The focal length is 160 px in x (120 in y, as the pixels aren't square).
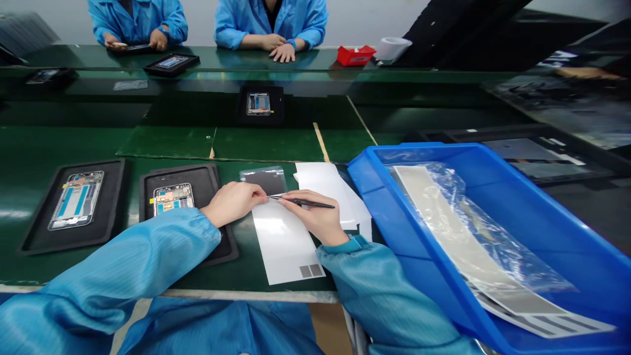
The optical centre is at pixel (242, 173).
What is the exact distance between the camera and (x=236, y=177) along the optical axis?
37.8 centimetres

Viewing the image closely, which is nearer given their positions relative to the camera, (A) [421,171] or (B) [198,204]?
(B) [198,204]

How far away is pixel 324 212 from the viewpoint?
0.26 m

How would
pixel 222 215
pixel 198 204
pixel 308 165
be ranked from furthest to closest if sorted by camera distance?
pixel 308 165 > pixel 198 204 > pixel 222 215

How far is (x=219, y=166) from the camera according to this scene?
39.9cm

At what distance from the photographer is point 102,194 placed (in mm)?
345

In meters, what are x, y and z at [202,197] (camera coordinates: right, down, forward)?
(-0.081, 0.064, 0.320)

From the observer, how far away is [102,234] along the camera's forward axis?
29.3 cm

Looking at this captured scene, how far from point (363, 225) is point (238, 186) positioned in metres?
0.28

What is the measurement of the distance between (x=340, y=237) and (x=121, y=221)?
42.2 cm

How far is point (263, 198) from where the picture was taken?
1.006 ft

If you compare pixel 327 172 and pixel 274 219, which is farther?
pixel 327 172

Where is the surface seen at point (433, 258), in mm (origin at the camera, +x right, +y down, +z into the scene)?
(263, 153, 213)

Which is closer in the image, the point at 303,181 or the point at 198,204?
the point at 198,204

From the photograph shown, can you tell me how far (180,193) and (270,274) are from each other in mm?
258

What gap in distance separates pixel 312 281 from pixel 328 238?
0.11m

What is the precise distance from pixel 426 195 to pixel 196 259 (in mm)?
485

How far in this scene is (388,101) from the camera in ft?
2.38

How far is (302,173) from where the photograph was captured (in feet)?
1.24

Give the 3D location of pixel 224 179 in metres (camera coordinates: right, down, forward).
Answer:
(-0.042, 0.019, 0.373)

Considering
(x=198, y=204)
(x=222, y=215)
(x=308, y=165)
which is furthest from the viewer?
(x=308, y=165)

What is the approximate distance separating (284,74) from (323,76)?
293mm

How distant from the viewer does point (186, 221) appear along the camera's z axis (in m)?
0.21
